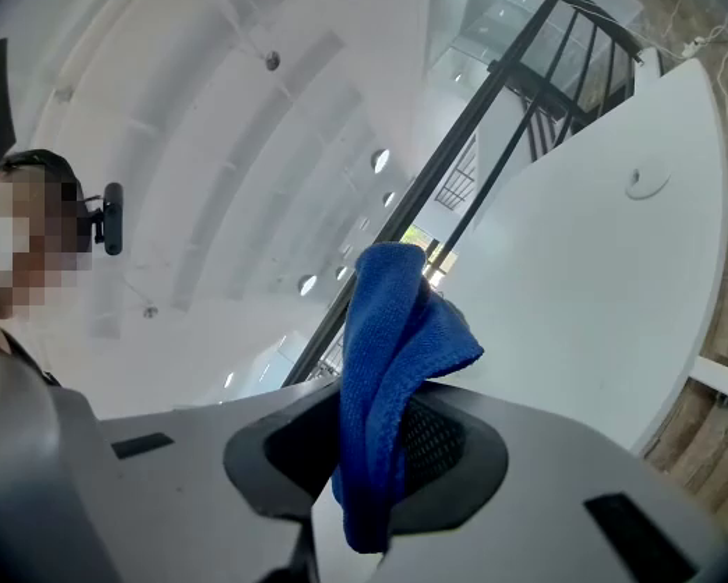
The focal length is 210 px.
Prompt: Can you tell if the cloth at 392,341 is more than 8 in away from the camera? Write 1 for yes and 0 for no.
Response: 0

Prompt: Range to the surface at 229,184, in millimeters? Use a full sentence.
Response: The surface at 229,184 lies at roughly 2767 mm from the camera.

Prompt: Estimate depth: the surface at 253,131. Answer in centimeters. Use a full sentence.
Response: The distance between the lens and the surface at 253,131 is 251.8 cm.

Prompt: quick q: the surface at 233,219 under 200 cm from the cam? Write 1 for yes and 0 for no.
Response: 0

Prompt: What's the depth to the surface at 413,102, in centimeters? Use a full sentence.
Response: Along the camera's viewing axis, the surface at 413,102 is 309.4 cm out.

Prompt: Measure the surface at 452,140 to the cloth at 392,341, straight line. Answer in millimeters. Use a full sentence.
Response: The direct distance between the surface at 452,140 and the cloth at 392,341 works out to 870 mm.

